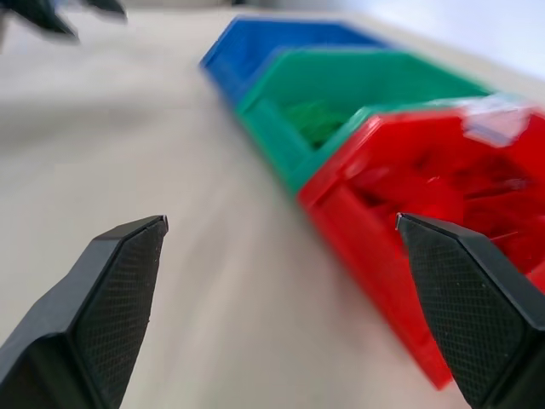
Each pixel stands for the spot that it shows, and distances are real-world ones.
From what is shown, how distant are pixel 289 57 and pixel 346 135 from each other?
10.5 centimetres

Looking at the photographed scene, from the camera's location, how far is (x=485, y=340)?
65 millimetres

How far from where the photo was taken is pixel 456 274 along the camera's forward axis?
7.4 centimetres

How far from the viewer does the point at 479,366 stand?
2.60 inches

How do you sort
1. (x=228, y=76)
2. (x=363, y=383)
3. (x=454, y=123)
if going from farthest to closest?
1. (x=228, y=76)
2. (x=454, y=123)
3. (x=363, y=383)

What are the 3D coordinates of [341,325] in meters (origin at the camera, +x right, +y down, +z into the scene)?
(0.037, 0.062, 0.168)

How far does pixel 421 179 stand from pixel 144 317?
0.156m

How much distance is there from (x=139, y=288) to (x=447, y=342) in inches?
2.87

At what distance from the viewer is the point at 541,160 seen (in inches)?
8.75

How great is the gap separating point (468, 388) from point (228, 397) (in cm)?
9.9

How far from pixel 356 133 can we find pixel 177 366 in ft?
0.494

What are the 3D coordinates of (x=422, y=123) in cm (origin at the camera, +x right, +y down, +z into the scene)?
(9.1, -4.6, 19.7)

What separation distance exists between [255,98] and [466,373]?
239 millimetres

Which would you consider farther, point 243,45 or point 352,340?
point 243,45

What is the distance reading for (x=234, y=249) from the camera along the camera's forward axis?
201mm

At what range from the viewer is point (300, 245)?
0.208 meters

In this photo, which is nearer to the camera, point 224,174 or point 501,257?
point 501,257

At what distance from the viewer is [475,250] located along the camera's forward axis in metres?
0.072

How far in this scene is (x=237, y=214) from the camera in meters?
0.226

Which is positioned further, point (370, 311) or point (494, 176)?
point (494, 176)

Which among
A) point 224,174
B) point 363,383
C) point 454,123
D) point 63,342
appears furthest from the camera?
point 224,174

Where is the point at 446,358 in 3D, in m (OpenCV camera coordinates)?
(0.042, 0.036, 0.077)

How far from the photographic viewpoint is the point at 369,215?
0.175m
